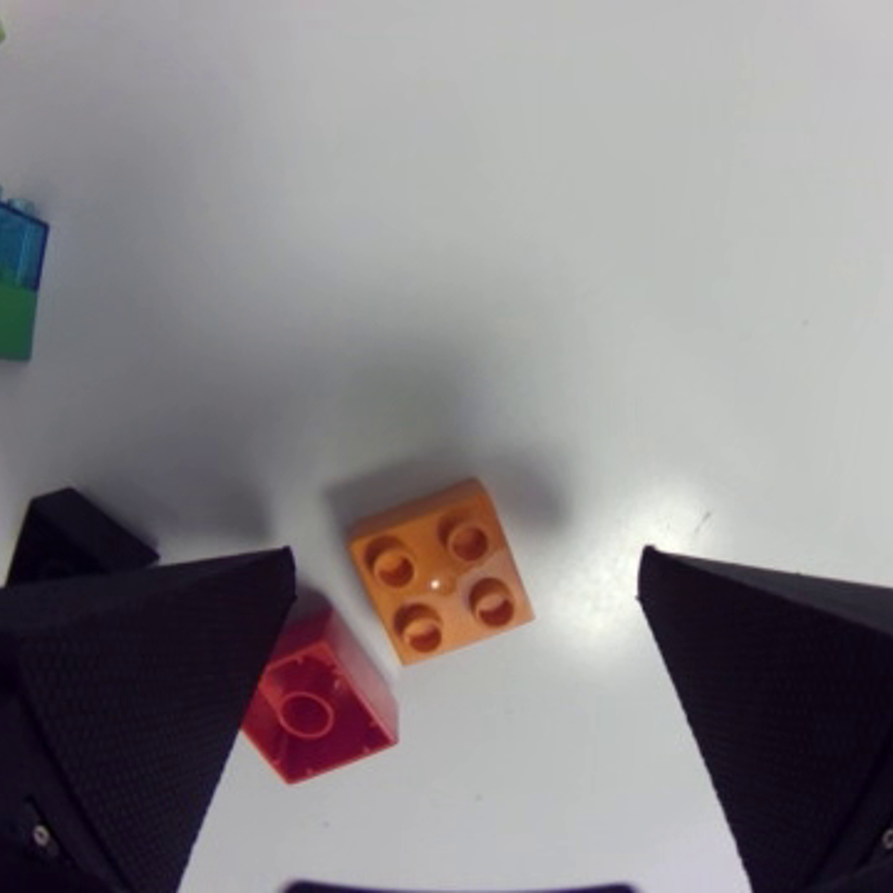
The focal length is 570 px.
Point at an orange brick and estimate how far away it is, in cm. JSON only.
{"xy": [442, 569], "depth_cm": 11.7}
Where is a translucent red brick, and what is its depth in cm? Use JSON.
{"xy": [318, 703], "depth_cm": 11.5}
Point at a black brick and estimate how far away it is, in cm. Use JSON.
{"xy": [75, 537], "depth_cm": 10.2}
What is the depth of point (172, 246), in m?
0.122
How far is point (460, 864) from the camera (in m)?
0.140
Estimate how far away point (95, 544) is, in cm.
10.5
